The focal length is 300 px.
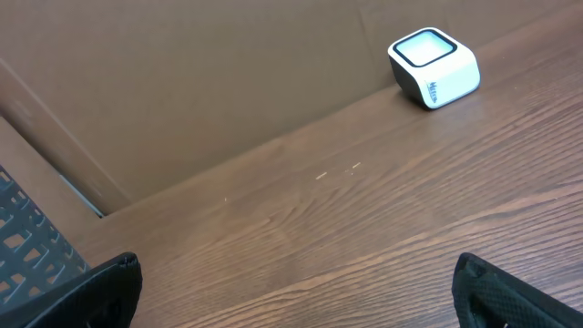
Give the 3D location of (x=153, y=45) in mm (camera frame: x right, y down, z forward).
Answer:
(-257, -221, 540)

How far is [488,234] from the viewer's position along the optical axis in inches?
10.02

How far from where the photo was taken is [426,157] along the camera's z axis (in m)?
0.372

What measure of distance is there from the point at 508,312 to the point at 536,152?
318mm

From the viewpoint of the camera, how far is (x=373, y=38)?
55.1 cm

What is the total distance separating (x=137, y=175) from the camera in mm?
672

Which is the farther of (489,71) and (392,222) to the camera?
(489,71)

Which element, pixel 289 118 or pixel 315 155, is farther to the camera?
pixel 289 118

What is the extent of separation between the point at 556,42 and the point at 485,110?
0.203 m

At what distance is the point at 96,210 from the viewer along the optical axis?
718 millimetres

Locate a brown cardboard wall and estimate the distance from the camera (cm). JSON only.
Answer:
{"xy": [182, 82], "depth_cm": 57.6}

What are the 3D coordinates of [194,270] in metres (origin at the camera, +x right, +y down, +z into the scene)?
(-0.131, 0.139, 0.391)

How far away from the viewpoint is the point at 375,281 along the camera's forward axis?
0.266m

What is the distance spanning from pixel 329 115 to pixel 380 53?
0.152 meters

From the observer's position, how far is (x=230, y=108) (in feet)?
1.988

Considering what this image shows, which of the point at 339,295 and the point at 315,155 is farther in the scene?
the point at 315,155

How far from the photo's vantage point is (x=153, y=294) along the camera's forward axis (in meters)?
0.387

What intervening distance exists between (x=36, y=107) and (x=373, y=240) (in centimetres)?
69.0
